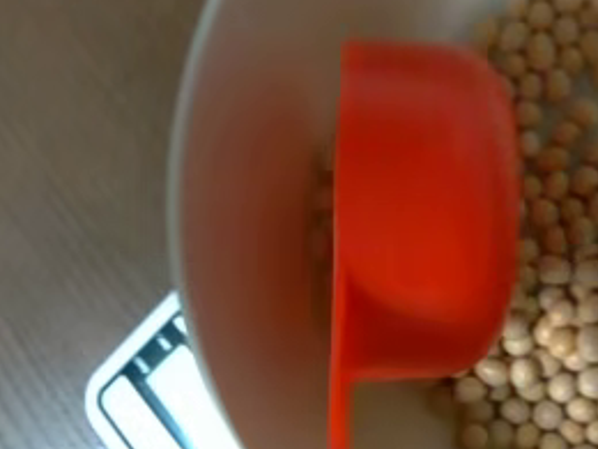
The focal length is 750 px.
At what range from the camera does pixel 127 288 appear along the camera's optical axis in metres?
0.25

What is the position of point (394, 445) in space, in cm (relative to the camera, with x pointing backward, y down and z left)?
(-15.7, 4.8, -2.1)

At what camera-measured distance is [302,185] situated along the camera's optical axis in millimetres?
159

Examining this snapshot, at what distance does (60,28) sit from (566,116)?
17.4 centimetres

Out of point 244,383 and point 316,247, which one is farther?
point 316,247

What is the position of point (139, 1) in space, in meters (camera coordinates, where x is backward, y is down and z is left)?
(-0.256, -0.073, 0.052)

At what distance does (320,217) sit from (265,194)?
1.9cm

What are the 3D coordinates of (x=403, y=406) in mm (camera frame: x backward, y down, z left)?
(-166, 41, -24)

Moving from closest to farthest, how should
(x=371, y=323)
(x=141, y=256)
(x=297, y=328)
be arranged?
(x=371, y=323)
(x=297, y=328)
(x=141, y=256)

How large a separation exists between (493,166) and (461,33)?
67mm

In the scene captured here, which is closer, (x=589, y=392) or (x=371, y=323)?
(x=371, y=323)

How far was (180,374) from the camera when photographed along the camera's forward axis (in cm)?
21.8

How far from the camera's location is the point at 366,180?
11.3cm

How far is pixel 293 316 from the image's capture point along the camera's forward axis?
150 mm

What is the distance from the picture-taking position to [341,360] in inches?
4.30

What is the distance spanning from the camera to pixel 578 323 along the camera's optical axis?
16.4 cm

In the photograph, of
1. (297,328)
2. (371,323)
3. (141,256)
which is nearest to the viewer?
(371,323)

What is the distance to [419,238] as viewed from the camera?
0.11m

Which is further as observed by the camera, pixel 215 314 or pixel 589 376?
pixel 589 376

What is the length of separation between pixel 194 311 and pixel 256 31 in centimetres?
5.1

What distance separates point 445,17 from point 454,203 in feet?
0.23

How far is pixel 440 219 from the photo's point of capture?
0.372 feet

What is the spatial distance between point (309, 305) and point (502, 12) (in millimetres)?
81
